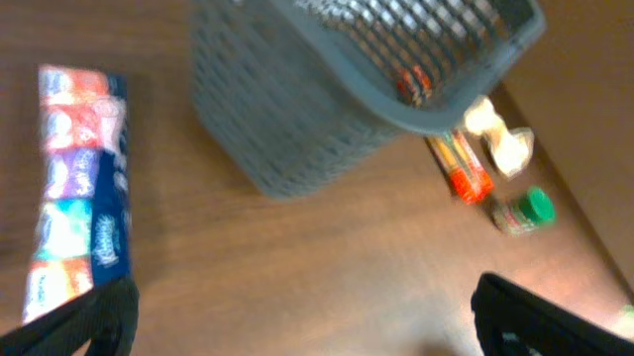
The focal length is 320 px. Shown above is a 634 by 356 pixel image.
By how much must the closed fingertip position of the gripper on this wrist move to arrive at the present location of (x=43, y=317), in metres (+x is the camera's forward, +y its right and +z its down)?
(-0.028, -0.057, -0.004)

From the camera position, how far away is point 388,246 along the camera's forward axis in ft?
1.658

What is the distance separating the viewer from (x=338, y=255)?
46.1 cm

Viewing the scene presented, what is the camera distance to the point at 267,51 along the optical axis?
0.249 m

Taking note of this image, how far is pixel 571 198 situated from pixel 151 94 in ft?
3.201

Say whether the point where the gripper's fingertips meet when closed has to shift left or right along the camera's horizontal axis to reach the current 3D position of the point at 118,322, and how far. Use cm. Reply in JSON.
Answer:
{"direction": "left", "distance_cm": 5.2}

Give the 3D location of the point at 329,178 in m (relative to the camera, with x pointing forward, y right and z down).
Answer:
(0.364, 0.013, -0.001)

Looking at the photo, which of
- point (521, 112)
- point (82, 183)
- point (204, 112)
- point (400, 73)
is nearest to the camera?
point (82, 183)

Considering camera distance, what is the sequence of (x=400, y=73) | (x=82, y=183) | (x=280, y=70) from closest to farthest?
(x=280, y=70) → (x=82, y=183) → (x=400, y=73)

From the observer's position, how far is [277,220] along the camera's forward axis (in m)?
0.445

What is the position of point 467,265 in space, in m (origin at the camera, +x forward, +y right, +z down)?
(0.561, 0.261, 0.152)

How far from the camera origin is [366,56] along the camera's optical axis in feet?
2.079

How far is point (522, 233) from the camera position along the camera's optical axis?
666mm

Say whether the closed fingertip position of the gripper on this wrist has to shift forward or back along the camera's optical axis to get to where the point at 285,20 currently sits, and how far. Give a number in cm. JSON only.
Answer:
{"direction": "forward", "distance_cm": 11.0}

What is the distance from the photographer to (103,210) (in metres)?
0.304

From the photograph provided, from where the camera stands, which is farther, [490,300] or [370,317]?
[370,317]

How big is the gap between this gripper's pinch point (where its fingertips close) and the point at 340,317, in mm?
362

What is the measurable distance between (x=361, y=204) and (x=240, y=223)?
198 mm

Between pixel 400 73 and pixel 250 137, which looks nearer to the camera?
pixel 250 137

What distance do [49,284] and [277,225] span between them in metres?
0.245

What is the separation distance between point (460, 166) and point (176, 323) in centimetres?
54.2

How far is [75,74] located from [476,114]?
0.731 meters

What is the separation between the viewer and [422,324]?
47.1 cm

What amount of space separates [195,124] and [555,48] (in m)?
0.912

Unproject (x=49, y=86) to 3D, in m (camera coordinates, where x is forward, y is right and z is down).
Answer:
(0.338, -0.285, -0.098)

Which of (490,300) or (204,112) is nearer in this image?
(490,300)

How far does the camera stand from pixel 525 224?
595 mm
